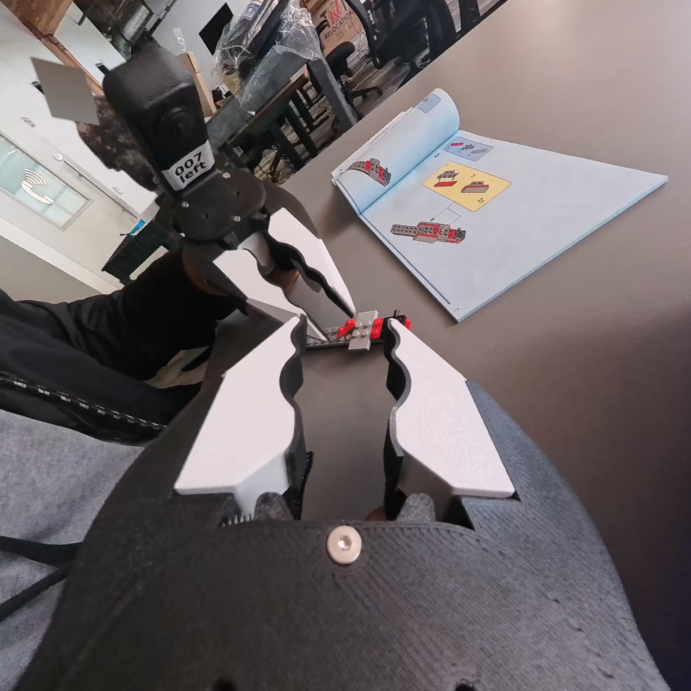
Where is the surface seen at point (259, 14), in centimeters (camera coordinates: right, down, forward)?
(-35.3, -135.8, 119.1)

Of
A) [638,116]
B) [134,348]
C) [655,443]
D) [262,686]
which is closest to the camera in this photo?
[262,686]

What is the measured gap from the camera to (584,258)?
157mm

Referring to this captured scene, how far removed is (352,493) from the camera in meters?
0.163

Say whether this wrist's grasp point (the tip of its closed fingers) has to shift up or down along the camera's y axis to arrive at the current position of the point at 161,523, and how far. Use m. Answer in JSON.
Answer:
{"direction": "down", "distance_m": 0.049}

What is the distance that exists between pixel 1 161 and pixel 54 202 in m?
0.461

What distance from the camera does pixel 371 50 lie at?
2250 millimetres

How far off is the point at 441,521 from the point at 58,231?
465.9 cm

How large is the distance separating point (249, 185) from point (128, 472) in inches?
8.96

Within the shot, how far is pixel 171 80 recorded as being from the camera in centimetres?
15.2

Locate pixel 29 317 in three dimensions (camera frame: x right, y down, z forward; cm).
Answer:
(-30.5, -2.7, 28.0)

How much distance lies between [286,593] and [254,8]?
6.112 ft

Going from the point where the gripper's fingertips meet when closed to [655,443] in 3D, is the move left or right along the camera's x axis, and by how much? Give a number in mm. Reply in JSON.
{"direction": "right", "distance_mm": 116}

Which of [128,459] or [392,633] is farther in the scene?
[128,459]

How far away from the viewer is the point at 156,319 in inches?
12.29

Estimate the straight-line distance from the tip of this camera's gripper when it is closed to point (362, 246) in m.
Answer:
0.158

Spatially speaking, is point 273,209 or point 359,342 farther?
point 273,209

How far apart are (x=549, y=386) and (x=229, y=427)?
13.9cm

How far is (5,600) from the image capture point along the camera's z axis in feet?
0.515

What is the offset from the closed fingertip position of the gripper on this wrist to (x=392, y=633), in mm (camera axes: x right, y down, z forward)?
(8, 56, -112)

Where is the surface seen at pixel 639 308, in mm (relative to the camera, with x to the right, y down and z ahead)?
(133, -17, 131)

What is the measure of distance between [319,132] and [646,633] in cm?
488.6

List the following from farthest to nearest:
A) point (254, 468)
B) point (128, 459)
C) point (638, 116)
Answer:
point (128, 459), point (638, 116), point (254, 468)

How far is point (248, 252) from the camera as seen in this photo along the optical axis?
0.218 metres

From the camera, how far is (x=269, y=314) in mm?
213

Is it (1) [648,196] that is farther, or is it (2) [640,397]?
(1) [648,196]

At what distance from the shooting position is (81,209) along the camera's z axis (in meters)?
3.392
